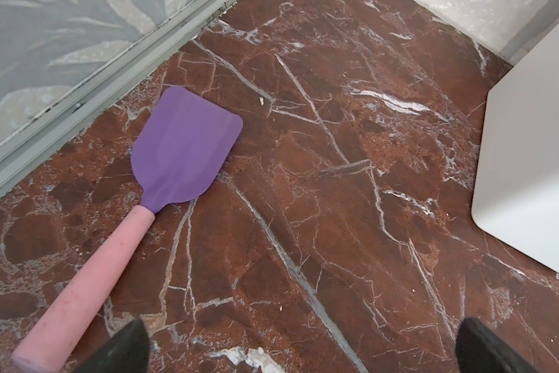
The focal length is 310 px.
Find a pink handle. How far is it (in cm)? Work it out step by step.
Pixel: (43, 352)
Edges: (72, 279), (102, 303)
Apparent span = sqrt((102 - 72)**2 + (303 - 279)**2) = 38 px
Physical span ~ 2.3 cm
Distance from the camera = focal length * physical span / apparent span = 310 * 2.3 / 38 = 18.8 cm
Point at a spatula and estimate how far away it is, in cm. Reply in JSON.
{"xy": [189, 135], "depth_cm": 26.2}
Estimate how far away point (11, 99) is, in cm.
27.5
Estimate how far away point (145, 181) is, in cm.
24.8
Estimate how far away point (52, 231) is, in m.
0.225
